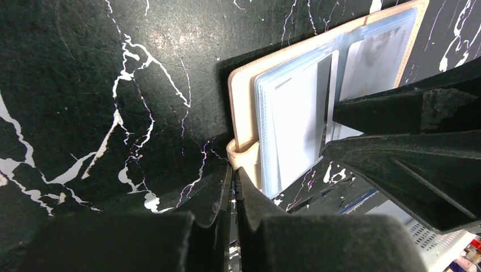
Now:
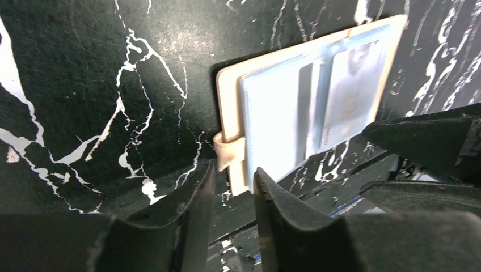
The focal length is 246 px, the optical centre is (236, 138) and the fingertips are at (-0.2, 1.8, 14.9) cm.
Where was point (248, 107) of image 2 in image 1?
[262, 110]
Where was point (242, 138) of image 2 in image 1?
[256, 143]
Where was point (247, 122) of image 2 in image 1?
[261, 126]
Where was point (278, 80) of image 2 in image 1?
[295, 78]
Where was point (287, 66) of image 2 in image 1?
[303, 61]
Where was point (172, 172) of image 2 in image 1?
[176, 184]
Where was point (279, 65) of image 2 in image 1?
[294, 61]
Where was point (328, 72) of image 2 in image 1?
[343, 65]
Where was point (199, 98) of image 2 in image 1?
[204, 106]
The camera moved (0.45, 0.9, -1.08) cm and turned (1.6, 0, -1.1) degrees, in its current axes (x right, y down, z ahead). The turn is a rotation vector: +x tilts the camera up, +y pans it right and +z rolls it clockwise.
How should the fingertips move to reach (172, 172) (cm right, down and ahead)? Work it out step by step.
Match in image 1: (176, 184)
Lens distortion: small
With the camera's turn undone = (176, 184) rotated by (-1.6, 0, 1.1) degrees = (175, 190)
Shift in y = 190 - 172 = 18 px
Pixels from centre = 190 - 138 = 52 px
Depth = (focal length × move down - pixels from centre × move ahead) / shift = (246 × 0.9 - 52 × (-1.08)) / 18 = (221.4 - (-56.16)) / 18 = 277.56 / 18 = 15.4 cm
Right of the camera = (x - centre x) × depth / focal length = (172 - 236) × 15.4 / 246 = -4.0 cm
Down from the camera = (y - centre y) × depth / focal length = (172 - 138) × 15.4 / 246 = 2.1 cm
From the fingertips = (right, down, depth) - fingertips = (-4.0, 2.1, 15.4) - (-0.2, 1.8, 14.9) = (-3.8, 0.3, 0.5) cm
Between the fingers? maybe
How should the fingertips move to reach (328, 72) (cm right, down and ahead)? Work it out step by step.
Match in image 1: (343, 65)
Lens distortion: too large to triangulate
Depth ≈ 16.6 cm
Right of the camera = (x - centre x) × depth / focal length = (328 - 236) × 16.6 / 246 = 6.2 cm
Down from the camera = (y - centre y) × depth / focal length = (72 - 138) × 16.6 / 246 = -4.5 cm
From the fingertips = (right, down, depth) - fingertips = (6.2, -4.5, 16.6) - (-0.2, 1.8, 14.9) = (6.4, -6.3, 1.7) cm
Between the fingers? no
